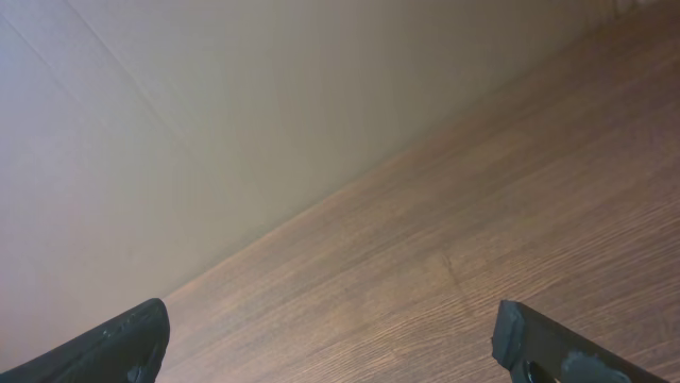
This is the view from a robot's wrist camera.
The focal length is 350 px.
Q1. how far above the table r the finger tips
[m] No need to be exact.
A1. I'd estimate 0.18 m.

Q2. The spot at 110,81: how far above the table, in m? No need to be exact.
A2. Its height is 0.36 m.

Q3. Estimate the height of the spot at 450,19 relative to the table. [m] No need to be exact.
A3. It's 0.14 m up.

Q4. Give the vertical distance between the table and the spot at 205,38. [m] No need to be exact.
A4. Its height is 0.33 m.

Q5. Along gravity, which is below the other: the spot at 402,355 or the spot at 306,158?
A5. It's the spot at 402,355.

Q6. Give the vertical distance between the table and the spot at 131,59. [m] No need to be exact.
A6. Its height is 0.37 m.

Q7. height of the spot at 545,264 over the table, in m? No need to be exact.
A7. Its height is 0.00 m.

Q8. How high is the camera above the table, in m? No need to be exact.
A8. The camera is at 0.25 m.

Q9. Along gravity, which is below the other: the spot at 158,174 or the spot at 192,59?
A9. The spot at 158,174 is lower.

